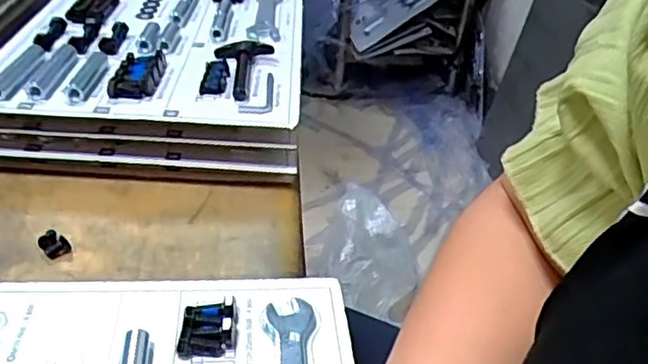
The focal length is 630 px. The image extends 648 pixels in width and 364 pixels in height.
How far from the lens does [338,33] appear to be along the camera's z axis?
2.344 m

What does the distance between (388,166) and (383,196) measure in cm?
21.7

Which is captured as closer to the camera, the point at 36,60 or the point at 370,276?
the point at 36,60

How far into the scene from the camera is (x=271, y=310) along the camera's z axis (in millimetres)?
420

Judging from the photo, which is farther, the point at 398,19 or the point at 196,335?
the point at 398,19

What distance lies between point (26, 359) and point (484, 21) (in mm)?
2225

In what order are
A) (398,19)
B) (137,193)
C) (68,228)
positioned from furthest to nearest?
(398,19), (137,193), (68,228)

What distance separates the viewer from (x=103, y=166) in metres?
0.551

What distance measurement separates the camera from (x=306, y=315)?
0.419m

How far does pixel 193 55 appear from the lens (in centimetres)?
65.5

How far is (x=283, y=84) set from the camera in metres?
0.603

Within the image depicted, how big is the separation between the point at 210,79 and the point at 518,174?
1.143 feet

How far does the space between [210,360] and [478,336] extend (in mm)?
174

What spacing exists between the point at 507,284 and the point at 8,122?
1.378 feet

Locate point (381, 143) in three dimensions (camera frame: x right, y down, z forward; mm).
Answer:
(201, -134, 2231)

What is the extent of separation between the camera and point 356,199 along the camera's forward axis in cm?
156.2

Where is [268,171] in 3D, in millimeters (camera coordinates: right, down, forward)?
(-48, -10, 556)

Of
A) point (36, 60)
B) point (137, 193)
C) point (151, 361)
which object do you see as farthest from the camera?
point (36, 60)

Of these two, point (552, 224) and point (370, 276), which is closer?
point (552, 224)

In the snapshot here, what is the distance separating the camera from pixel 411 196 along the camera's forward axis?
1.912 metres

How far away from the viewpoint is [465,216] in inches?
14.66

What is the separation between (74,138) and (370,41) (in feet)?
6.327

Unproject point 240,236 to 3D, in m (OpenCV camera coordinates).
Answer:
(-0.065, 0.042, 0.499)
